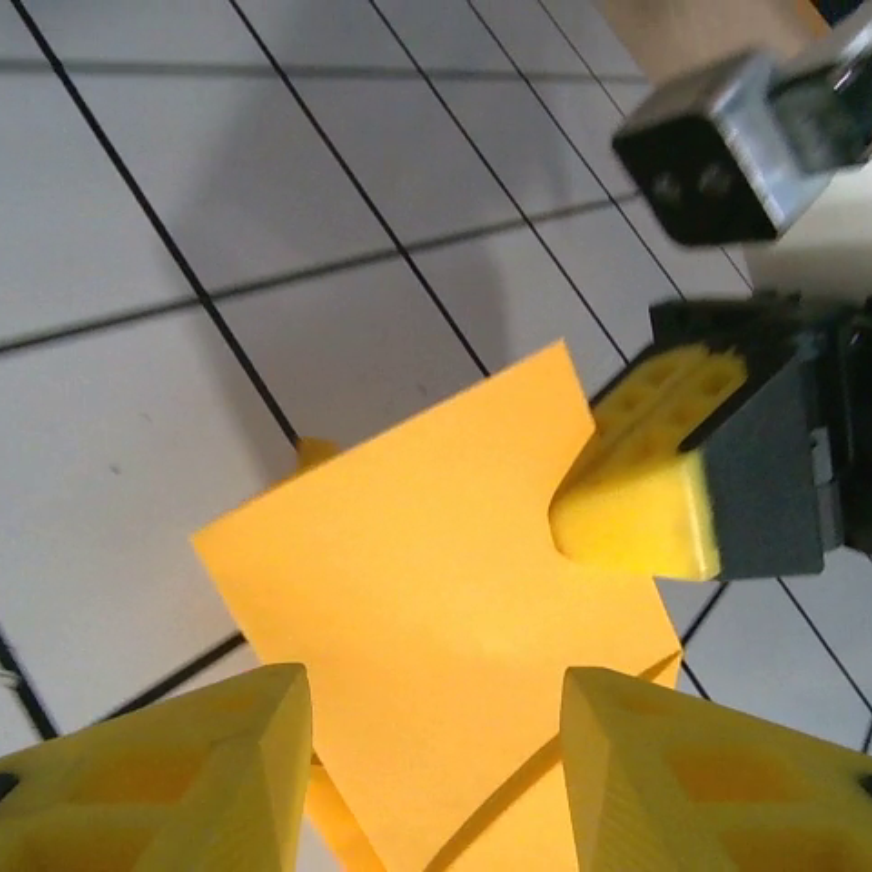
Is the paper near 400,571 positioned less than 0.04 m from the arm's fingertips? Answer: No
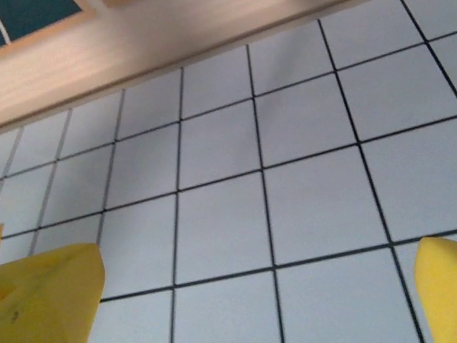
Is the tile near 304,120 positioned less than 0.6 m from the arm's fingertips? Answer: Yes
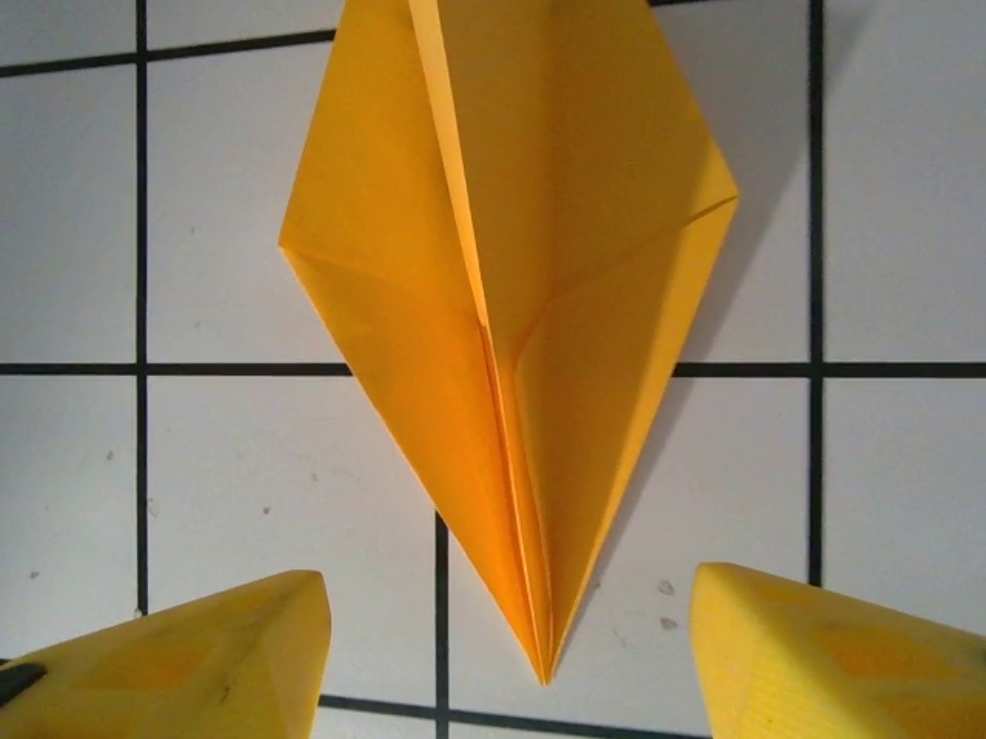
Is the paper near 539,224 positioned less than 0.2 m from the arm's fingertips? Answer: Yes
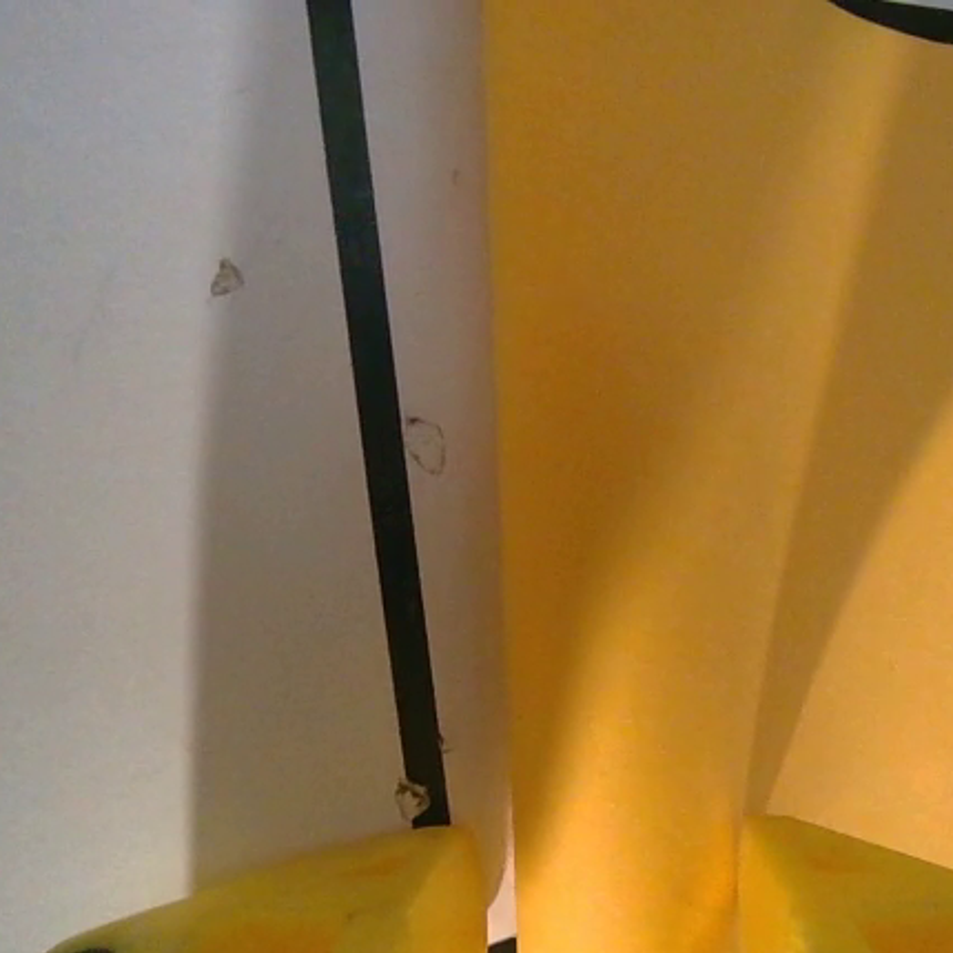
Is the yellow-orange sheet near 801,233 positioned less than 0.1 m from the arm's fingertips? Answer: Yes
